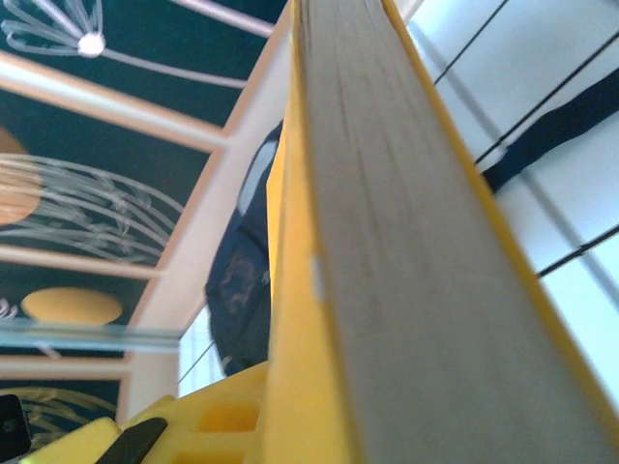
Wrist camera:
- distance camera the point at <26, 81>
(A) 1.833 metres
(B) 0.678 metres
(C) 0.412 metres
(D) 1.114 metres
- (C)
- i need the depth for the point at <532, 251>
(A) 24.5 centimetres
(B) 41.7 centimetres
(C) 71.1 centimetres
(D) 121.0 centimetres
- (A)
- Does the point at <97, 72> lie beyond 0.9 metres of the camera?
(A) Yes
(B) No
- (B)
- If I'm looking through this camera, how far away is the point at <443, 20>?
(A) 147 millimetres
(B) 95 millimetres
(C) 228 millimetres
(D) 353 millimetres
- (D)
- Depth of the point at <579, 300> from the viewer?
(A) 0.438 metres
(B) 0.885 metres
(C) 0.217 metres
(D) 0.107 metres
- (C)
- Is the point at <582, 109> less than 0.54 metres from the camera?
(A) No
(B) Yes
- (B)
